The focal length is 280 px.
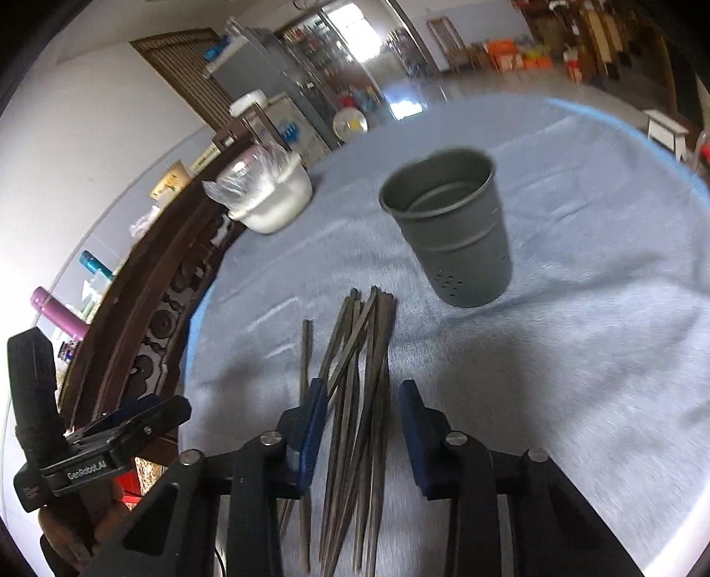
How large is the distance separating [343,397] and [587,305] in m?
0.200

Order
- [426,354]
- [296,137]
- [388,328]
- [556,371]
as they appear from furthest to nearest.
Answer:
[296,137], [388,328], [426,354], [556,371]

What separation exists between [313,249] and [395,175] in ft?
0.711

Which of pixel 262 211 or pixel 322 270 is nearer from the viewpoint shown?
pixel 322 270

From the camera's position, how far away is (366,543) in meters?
0.122

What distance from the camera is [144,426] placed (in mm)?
109

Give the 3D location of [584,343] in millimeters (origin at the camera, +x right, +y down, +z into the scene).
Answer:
(150, 32, 130)

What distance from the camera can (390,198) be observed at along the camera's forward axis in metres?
0.178

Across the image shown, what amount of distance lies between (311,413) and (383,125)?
2.293ft

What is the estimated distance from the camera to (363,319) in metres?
0.242

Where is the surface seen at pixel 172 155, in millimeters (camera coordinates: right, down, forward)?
(-1333, -1012, 1525)

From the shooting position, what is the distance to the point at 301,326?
0.964 ft

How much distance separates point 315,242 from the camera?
39.2 cm

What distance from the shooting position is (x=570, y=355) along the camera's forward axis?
0.133 meters

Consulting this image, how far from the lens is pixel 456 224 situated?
0.145 metres

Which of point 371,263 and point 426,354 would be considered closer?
point 426,354

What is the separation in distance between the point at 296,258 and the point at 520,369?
12.83 inches

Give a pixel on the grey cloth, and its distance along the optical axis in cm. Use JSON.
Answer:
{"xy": [580, 356], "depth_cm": 12.8}
